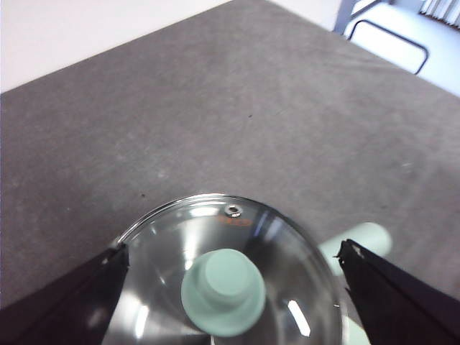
Tell me the up/down offset of the green knob relative to the end effector's line of sight in the wrist image. [centimeters] Return JSON. Count up as positive.
Answer: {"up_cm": -4.8}
Sideways distance, fingertips to the green knob, in centimeters? Return JSON. Count left as positive.
Answer: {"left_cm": 0.8}
